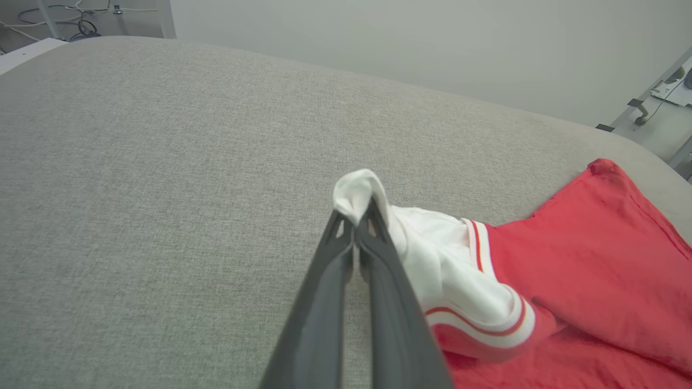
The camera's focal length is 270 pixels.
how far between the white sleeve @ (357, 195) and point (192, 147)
18.5 cm
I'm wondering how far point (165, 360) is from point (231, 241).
6.9 cm
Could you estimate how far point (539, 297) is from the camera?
16.5 cm
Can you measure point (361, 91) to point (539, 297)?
28.4 cm
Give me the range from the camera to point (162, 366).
12.5 cm
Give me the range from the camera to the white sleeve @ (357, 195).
8.4 cm
